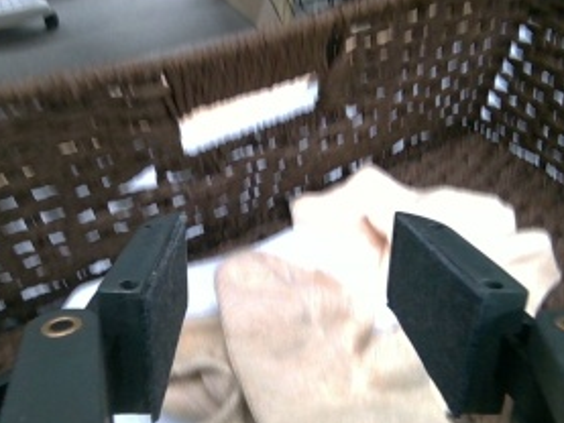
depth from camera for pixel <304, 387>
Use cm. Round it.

About 15 centimeters.

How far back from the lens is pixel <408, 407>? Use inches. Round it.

About 7 inches.

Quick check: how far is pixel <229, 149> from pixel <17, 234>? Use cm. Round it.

About 10 centimeters.

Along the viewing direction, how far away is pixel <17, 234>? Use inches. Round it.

About 7 inches.

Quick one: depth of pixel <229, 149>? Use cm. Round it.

About 21 centimeters.

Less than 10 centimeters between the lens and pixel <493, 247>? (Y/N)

N.

